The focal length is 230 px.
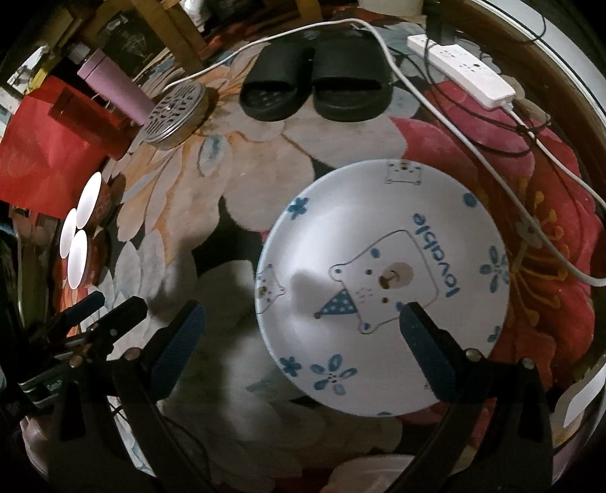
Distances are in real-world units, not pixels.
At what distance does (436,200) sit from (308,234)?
0.346 ft

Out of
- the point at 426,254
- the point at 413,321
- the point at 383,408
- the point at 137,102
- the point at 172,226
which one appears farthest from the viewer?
the point at 137,102

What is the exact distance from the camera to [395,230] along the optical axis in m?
0.17

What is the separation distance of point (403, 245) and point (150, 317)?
1.005 feet

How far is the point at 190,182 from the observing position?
11.22 inches

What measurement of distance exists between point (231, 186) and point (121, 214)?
0.786ft

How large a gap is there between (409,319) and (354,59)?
28.9 centimetres

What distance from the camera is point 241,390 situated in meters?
0.20

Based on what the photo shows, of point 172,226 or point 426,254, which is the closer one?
point 426,254

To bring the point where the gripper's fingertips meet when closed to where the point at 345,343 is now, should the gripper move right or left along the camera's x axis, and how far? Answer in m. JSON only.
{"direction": "right", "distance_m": 0.035}

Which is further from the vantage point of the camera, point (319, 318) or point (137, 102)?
point (137, 102)

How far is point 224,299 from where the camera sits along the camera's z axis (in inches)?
9.05

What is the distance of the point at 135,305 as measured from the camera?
5.16 inches

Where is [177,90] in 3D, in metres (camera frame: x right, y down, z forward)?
(-0.225, -0.277, 0.319)

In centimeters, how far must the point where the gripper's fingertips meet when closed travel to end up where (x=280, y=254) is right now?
5.8

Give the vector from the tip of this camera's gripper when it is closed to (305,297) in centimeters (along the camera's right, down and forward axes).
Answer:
(0.3, 0.9, 5.4)

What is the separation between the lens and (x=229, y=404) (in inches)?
7.81

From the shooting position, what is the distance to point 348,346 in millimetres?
164

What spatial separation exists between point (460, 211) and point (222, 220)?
0.775 ft

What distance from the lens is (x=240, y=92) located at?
27.8 centimetres

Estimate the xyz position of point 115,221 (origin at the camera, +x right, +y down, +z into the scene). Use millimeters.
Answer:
(-331, -36, 321)

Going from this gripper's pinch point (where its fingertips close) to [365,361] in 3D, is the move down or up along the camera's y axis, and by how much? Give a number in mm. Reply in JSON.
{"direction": "down", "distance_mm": 55}

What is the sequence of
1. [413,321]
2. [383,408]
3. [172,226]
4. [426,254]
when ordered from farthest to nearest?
[172,226], [426,254], [383,408], [413,321]

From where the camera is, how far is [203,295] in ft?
0.78

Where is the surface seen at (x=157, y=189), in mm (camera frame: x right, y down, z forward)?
(-216, -79, 303)

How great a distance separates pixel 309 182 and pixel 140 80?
0.77 meters

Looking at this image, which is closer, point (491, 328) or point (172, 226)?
point (491, 328)
